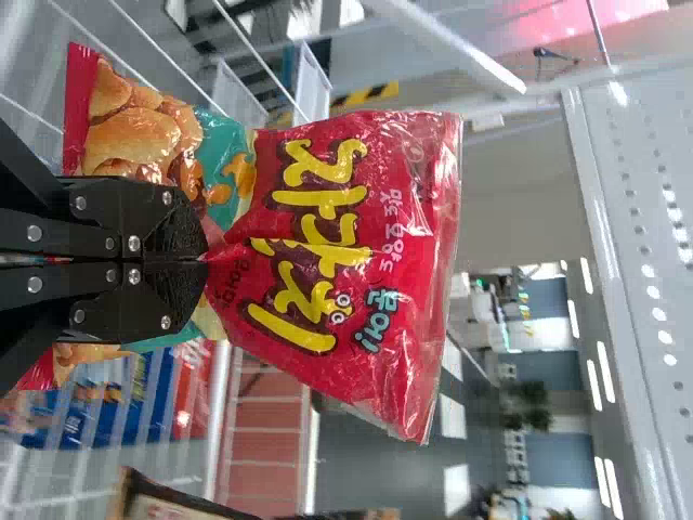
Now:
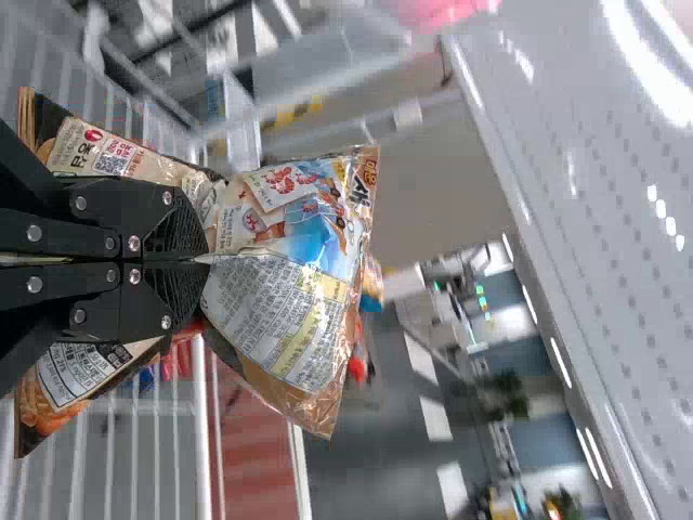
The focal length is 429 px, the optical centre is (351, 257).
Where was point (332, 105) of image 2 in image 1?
[409, 92]
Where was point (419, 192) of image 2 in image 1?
[485, 202]
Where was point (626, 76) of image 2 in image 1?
out of view
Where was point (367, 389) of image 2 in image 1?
hidden
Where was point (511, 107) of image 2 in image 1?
[648, 206]
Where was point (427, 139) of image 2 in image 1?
[504, 147]
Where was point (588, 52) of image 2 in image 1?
out of view
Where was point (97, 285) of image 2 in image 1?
on the gripper
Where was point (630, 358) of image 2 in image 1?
out of view
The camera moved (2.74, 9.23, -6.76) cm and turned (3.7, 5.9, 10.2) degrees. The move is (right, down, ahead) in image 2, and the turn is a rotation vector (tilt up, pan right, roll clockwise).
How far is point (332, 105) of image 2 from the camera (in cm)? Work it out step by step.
In image 1: (409, 92)
Lens distortion: small
With the camera's turn undone = (409, 92) rotated by (-3.7, -5.9, -10.2) degrees = (337, 120)
Disparity in y = 120 − 105 = 15 px
Pixels from centre = 120 − 257 = -137 px
Depth = (focal length × move down − pixels from centre × move ahead) / disparity = (429 × 9.23 − (-137) × (-6.76)) / 15 = (3959.67 − 926.12) / 15 = 3033.55 / 15 = 202.2 cm
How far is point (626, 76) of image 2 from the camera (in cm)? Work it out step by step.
In image 1: out of view, so can't triangulate
Depth ≈ 38.5 cm
